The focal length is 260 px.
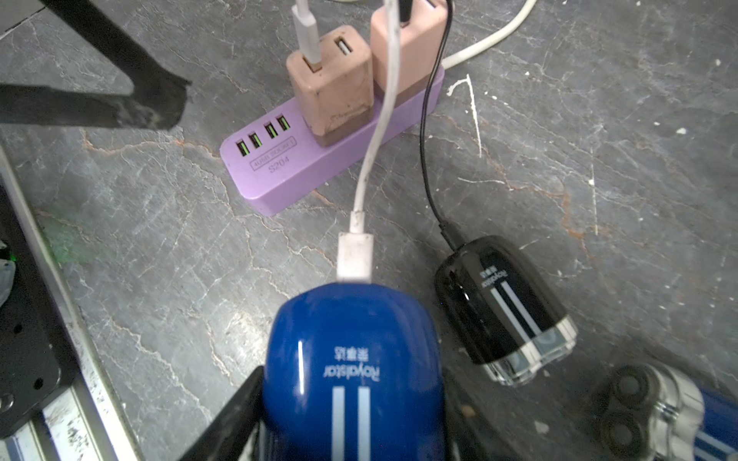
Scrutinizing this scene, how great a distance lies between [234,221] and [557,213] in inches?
9.08

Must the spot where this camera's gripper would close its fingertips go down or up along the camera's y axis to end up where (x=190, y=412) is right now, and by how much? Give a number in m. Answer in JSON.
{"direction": "down", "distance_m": 0.055}

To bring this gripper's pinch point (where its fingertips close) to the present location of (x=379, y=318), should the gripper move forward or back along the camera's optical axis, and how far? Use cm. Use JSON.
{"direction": "back", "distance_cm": 2.0}

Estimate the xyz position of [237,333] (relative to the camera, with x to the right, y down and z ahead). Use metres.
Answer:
(-0.078, 0.063, 0.171)

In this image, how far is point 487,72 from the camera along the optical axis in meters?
0.21

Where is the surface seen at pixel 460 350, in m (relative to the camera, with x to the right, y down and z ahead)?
(0.066, 0.070, 0.162)

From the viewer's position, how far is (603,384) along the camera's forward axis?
15.3 centimetres

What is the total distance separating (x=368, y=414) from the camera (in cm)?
6.7

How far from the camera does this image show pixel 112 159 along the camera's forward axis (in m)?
0.21

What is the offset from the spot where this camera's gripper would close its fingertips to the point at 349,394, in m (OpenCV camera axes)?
(-0.002, -0.011, -0.027)

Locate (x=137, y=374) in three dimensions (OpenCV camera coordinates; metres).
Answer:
(-0.142, 0.088, 0.168)

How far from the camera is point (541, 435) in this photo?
0.15 m

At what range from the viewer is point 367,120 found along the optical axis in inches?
6.49

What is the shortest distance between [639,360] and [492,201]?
12.1cm

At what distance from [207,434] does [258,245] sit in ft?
0.41

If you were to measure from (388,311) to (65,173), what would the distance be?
0.29 metres

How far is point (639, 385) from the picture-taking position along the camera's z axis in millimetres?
134

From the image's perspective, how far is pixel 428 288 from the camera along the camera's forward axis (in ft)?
0.56

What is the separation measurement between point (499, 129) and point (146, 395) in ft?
0.98

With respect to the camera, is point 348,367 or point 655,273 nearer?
point 348,367

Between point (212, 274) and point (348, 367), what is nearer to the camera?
point (348, 367)

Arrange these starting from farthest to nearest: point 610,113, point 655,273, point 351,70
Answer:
point 610,113 → point 655,273 → point 351,70

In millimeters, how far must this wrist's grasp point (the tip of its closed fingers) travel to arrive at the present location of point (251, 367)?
102

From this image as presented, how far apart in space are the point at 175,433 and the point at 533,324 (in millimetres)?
215

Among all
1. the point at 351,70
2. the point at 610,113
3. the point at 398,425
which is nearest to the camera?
the point at 398,425

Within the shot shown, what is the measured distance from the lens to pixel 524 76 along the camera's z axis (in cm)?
20.7
